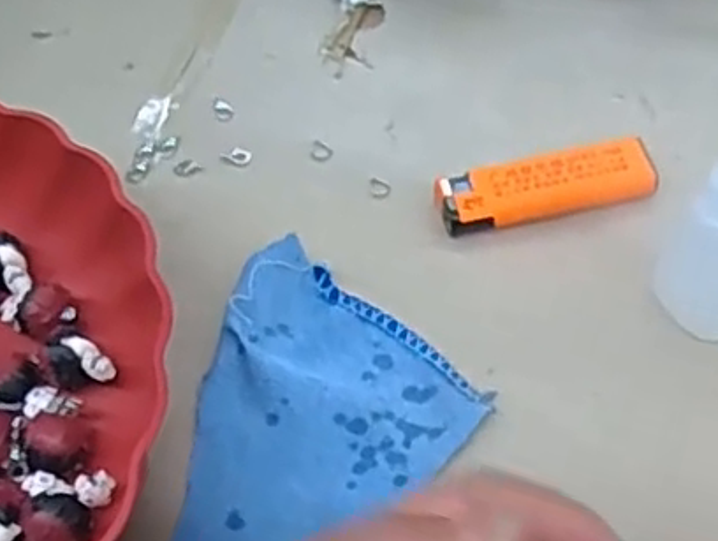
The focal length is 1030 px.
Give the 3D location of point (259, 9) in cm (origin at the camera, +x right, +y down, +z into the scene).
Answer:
(-4.3, -11.4, 45.7)

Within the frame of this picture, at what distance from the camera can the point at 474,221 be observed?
37.5 centimetres

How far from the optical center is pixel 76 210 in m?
0.368

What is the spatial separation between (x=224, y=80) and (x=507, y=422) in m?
0.192

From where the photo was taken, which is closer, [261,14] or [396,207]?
[396,207]

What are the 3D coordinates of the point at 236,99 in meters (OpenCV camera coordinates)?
(-0.050, -0.069, 0.425)

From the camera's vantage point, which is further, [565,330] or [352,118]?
[352,118]

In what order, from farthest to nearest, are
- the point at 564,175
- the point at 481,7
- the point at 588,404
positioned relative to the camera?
1. the point at 481,7
2. the point at 564,175
3. the point at 588,404

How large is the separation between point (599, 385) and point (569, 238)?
6.0cm

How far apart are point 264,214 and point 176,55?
0.100m

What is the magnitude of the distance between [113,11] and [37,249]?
0.440ft

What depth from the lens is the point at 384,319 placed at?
35.6 centimetres

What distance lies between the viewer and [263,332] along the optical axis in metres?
0.355

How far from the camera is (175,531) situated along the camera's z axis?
0.320m

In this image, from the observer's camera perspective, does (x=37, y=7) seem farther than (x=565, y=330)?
Yes

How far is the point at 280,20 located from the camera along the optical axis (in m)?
0.453

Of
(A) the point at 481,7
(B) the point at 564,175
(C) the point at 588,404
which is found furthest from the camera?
(A) the point at 481,7

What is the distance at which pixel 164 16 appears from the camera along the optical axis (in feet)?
1.511

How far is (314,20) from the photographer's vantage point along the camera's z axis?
0.451m

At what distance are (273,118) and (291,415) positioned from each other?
13.5cm

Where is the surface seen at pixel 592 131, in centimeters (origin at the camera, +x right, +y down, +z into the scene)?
(9.4, -5.6, 41.3)

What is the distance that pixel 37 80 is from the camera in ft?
1.413

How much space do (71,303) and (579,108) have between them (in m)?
0.213
